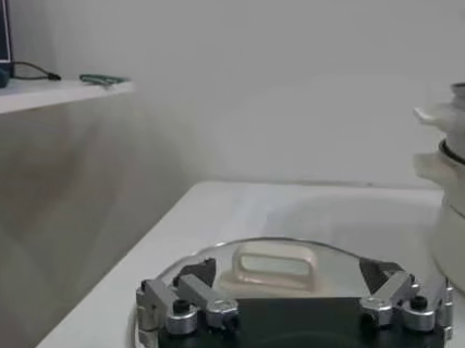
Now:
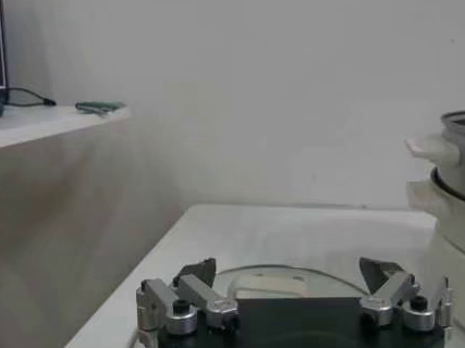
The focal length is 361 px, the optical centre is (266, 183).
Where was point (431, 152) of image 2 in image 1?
[441, 119]
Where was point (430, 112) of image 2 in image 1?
[439, 88]
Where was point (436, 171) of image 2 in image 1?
[444, 142]
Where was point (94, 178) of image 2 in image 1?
[99, 156]
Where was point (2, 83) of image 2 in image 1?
[7, 57]
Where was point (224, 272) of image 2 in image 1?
[228, 244]
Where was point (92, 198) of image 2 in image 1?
[97, 175]
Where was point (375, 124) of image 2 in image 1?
[382, 100]
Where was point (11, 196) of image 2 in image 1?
[18, 173]
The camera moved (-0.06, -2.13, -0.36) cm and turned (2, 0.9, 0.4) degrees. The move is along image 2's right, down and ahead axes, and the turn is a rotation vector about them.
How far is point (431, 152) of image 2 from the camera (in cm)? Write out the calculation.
In image 1: (441, 119)
Lens distortion: small
With the camera's turn undone = (441, 119) rotated by (-2, -0.9, -0.4) degrees = (433, 131)
Disparity in y = 131 - 152 = -21 px
Pixels from centre = 131 - 183 = -52 px
Depth = (focal length × move down - pixels from centre × move ahead) / disparity = (361 × (-2.13) - (-52) × (-0.36)) / (-21) = (-768.93 - 18.72) / (-21) = -787.65 / (-21) = 37.5 cm
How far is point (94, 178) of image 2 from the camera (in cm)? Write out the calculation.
In image 1: (99, 156)
Lens distortion: small
With the camera's turn undone = (99, 156) rotated by (-2, -0.9, -0.4) degrees = (92, 170)
Disparity in y = 170 - 178 = -8 px, too small to triangulate
Estimated depth ≈ 80.5 cm
